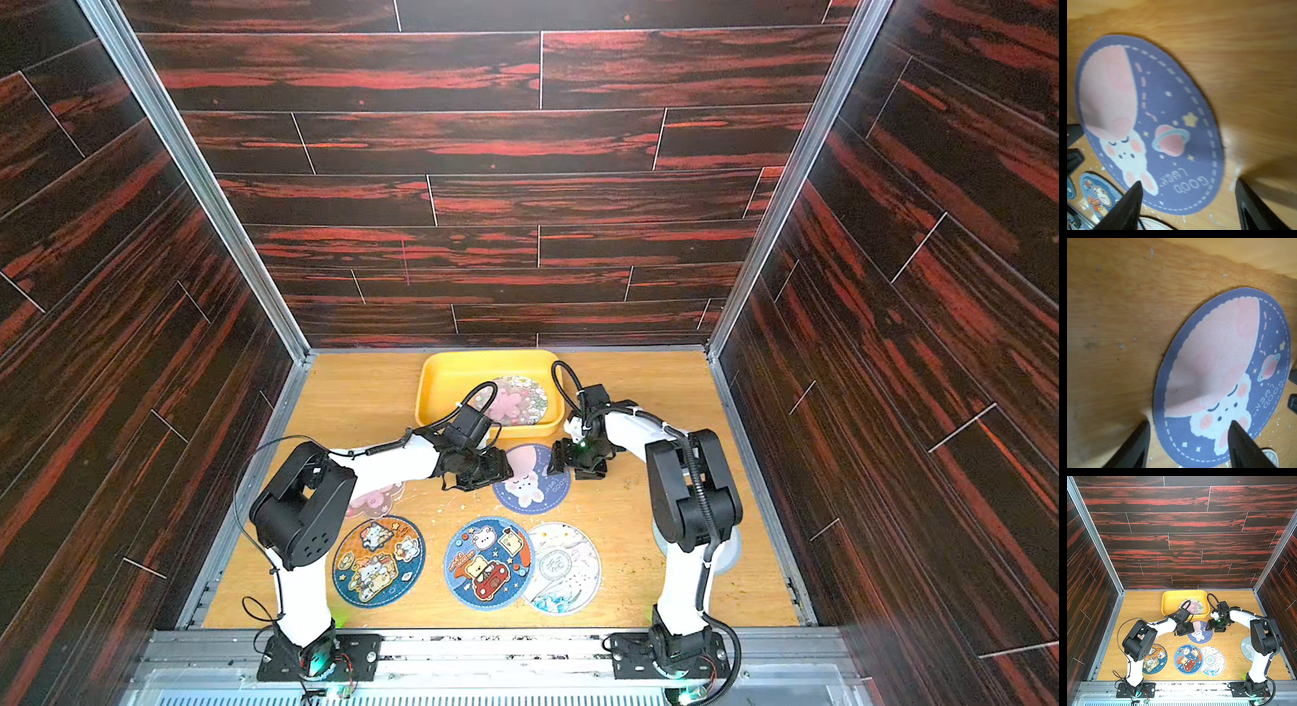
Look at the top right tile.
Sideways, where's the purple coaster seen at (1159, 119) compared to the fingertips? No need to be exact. Left by 2 centimeters.
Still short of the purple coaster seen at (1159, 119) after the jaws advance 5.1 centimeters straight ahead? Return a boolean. False
